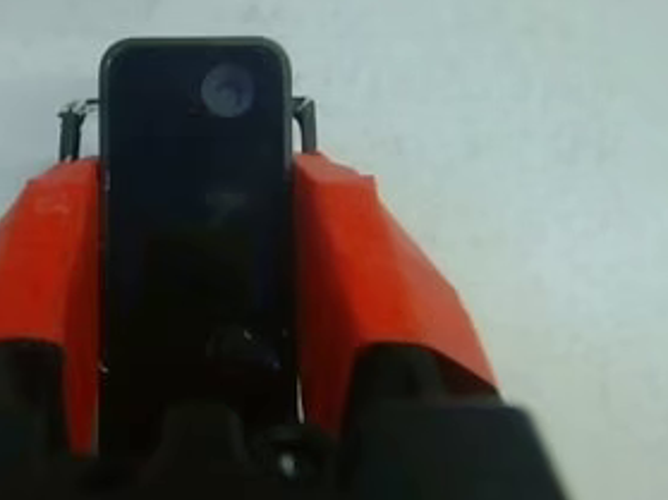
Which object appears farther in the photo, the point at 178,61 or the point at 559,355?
the point at 559,355

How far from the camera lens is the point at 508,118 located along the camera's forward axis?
0.167 metres

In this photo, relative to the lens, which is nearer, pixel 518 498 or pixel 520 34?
pixel 518 498

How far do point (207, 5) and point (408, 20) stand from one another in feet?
0.155

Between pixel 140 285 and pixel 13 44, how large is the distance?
3.52 inches

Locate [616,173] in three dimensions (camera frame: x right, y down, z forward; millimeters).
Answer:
(59, -16, 166)

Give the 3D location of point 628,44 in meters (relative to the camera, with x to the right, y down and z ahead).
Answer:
(0.065, -0.047, 0.178)

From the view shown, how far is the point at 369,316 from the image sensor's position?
0.081 meters

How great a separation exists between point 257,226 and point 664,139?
103 mm

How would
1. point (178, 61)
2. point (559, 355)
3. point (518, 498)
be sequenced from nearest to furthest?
point (518, 498), point (178, 61), point (559, 355)

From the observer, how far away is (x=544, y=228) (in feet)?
0.524

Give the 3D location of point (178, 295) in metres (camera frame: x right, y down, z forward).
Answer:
(-0.024, 0.007, 0.108)

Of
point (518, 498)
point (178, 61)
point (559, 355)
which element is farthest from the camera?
point (559, 355)

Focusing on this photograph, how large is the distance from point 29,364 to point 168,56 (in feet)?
0.190

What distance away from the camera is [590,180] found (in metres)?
0.165

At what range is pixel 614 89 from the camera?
0.568 feet

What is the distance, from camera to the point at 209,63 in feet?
0.357

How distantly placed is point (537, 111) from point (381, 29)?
0.128 ft

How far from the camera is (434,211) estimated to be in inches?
6.20

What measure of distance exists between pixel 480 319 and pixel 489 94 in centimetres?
5.2

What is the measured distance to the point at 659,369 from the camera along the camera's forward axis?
15.4cm

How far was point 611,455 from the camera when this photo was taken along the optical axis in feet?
0.482
